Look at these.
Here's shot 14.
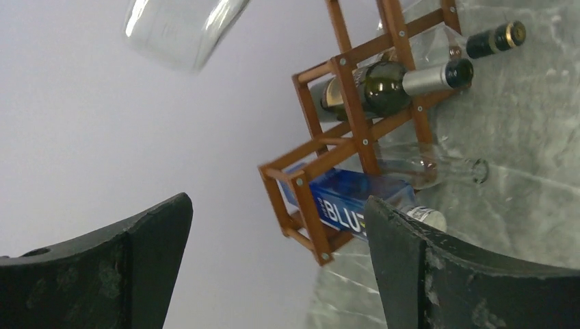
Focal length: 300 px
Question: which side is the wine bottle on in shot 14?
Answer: right

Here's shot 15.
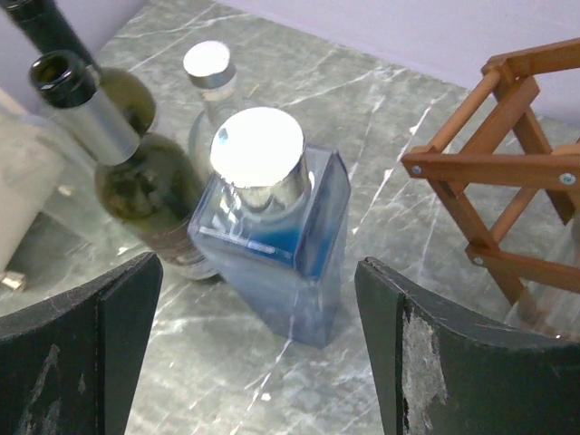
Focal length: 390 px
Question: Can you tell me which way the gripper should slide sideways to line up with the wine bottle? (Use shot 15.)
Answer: left

